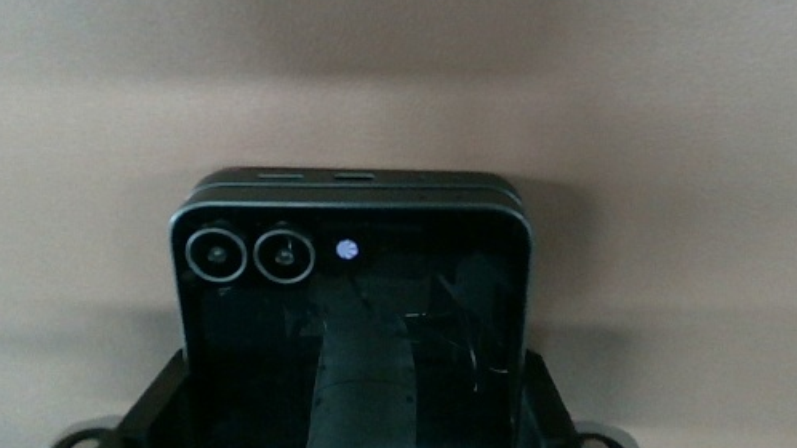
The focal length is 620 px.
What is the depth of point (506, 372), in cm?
13.0
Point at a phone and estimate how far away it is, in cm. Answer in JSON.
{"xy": [352, 300], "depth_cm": 12.5}
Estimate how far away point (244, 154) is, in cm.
13.1
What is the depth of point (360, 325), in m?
0.127
